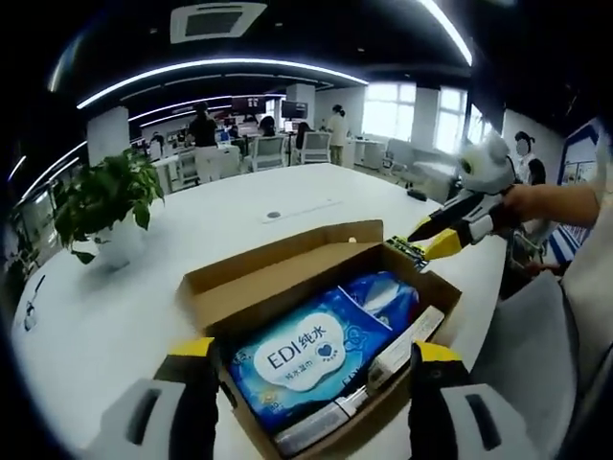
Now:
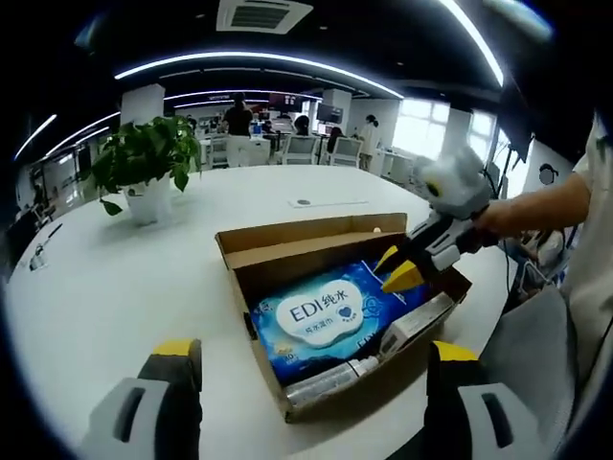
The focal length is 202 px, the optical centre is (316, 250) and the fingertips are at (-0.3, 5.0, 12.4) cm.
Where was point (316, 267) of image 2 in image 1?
[289, 303]
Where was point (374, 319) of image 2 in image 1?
[358, 353]
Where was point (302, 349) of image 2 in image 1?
[287, 394]
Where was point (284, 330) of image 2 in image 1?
[265, 379]
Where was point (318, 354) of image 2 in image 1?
[303, 399]
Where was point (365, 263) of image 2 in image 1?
[341, 288]
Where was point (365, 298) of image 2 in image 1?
[346, 329]
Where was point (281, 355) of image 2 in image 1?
[266, 404]
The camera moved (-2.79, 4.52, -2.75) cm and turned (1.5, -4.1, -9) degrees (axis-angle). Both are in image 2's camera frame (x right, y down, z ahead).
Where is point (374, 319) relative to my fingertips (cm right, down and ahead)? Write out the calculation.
Same point in image 1: (358, 353)
Lens distortion: too large to triangulate
Depth by eye ≈ 22.5 cm
Right of the camera ≈ 7.1 cm
Down from the camera ≈ 8.3 cm
From the fingertips = (right, down, depth) − fingertips = (7.1, 8.3, 22.5) − (-0.3, 5.0, 12.4) = (7.4, 3.3, 10.1) cm
Between the fingers? no
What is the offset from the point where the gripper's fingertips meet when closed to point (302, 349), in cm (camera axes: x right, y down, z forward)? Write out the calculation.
Same point in image 1: (287, 394)
Lens distortion: too large to triangulate
Depth by eye ≈ 19.2 cm
Right of the camera ≈ -1.4 cm
Down from the camera ≈ 10.3 cm
From the fingertips = (right, down, depth) − fingertips = (-1.4, 10.3, 19.2) − (-0.3, 5.0, 12.4) = (-1.1, 5.3, 6.8) cm
Between the fingers? no
